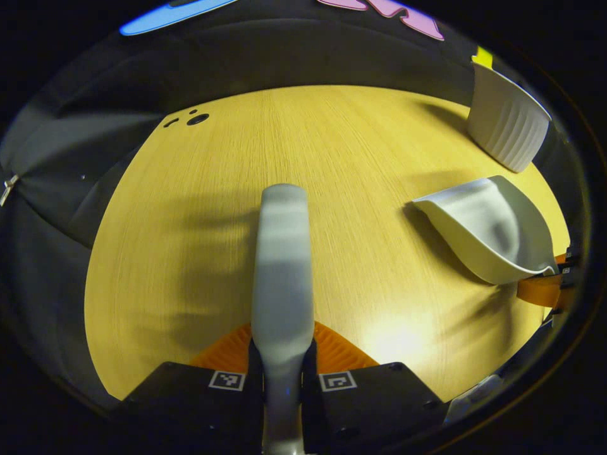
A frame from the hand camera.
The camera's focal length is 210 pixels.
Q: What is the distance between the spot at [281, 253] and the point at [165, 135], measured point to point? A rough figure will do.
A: Approximately 418 millimetres
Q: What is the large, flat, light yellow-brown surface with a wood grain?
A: It is a wooden tabletop.
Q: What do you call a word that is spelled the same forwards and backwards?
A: A word spelled the same forwards and backwards is called a palindrome.
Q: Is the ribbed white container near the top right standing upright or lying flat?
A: Standing upright
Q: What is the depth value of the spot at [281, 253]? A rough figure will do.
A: Approximately 122 millimetres
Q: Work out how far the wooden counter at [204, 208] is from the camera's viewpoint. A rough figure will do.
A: Approximately 210 millimetres
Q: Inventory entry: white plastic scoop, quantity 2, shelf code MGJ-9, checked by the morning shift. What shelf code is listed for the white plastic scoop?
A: MGJ-9
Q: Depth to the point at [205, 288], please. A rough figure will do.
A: Approximately 166 millimetres
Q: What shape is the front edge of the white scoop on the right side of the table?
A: The front edge of the scoop is curved.
